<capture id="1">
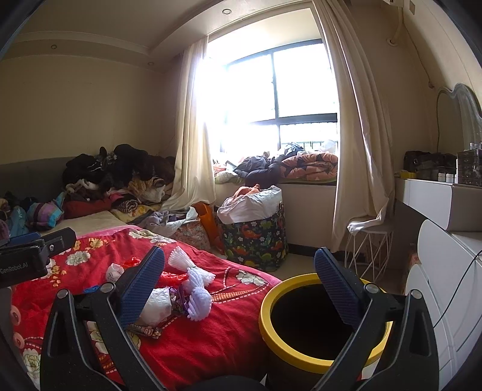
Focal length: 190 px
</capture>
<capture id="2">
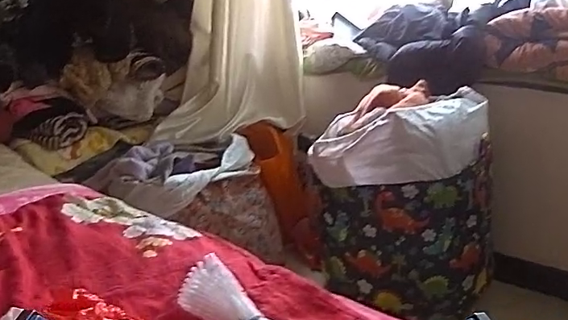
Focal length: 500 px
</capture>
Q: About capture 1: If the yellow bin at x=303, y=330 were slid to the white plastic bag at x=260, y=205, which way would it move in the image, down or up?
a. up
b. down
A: a
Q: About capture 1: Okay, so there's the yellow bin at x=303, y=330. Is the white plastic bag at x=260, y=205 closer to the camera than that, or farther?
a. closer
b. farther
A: b
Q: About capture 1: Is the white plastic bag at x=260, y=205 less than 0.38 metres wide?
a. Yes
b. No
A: a
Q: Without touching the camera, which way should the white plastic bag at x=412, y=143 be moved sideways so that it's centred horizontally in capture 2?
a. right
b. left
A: b
